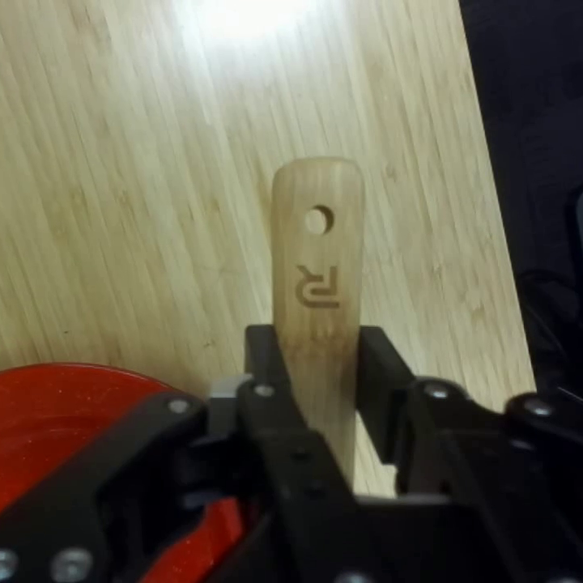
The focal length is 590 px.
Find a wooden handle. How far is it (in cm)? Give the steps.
Position in the image: (318, 251)
Endpoints: (273, 318), (359, 321)
Span in pixels = √((359 − 273)² + (321 − 318)²) = 86 px
Actual span ≈ 2.3 cm
Distance from the camera = focal length × actual span / span in pixels = 590 × 2.3 / 86 = 15.8 cm
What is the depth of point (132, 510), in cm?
10.5
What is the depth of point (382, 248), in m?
0.349
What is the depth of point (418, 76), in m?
0.335
